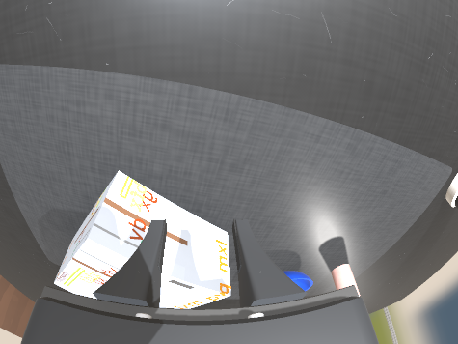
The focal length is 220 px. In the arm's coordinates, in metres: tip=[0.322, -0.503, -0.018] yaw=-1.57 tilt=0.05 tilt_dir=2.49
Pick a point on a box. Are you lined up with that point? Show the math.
Box: at (123, 232)
Going straight down, the gripper lands at: (202, 150)
Offset right in the image ≈ -0.050 m
Offset up in the image ≈ -0.032 m
Image right, in the arm's axes = (cos(yaw), sin(yaw)) = (cos(-1.57), sin(-1.57)) = (0.001, -1.000)
Image up, in the arm's axes = (-sin(yaw), cos(yaw)) = (1.000, 0.001)
Move = offset right × image right + offset up × image up = -0.050 × (0.001, -1.000) + (-0.032) × (1.000, 0.001) = (-0.032, 0.050) m
Target = tip + move = (0.322, -0.503) + (-0.032, 0.050) = (0.290, -0.453) m
Distance to move = √((-0.032)² + 0.050²) = 0.059 m
Lined up (within 0.02 m)? 0.059 ≥ 0.02, so no
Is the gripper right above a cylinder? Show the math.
Cylinder: at (343, 277)
Going straight down, the gripper lands at: (202, 150)
Offset right in the image ≈ 0.215 m
Offset up in the image ≈ -0.209 m
Image right, in the arm's axes = (cos(yaw), sin(yaw)) = (cos(-1.57), sin(-1.57)) = (0.001, -1.000)
Image up, in the arm's axes = (-sin(yaw), cos(yaw)) = (1.000, 0.001)
Move = offset right × image right + offset up × image up = 0.215 × (0.001, -1.000) + (-0.209) × (1.000, 0.001) = (-0.209, -0.215) m
Target = tip + move = (0.322, -0.503) + (-0.209, -0.215) = (0.113, -0.718) m
Distance to move = √((-0.209)² + (-0.215)²) = 0.300 m
Lined up (within 0.02 m)? 0.300 ≥ 0.02, so no
